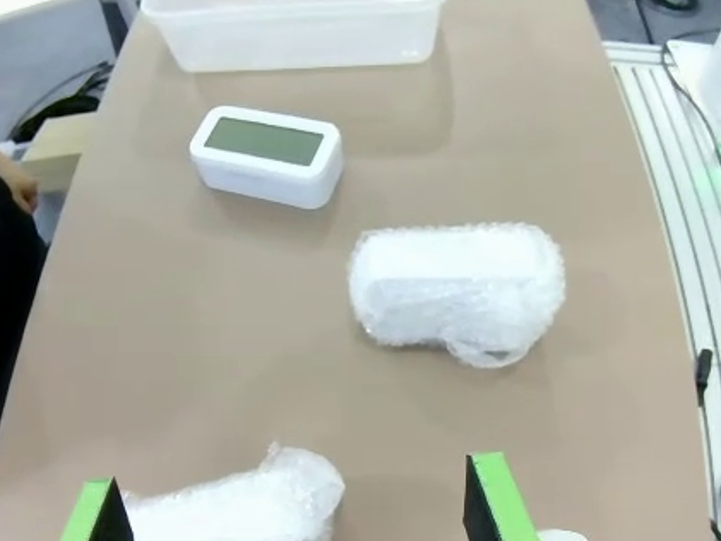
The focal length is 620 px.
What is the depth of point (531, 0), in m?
0.677
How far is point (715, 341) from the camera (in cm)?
57.6
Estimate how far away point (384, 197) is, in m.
0.566
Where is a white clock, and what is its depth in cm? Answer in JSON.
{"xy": [273, 156], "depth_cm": 55.0}
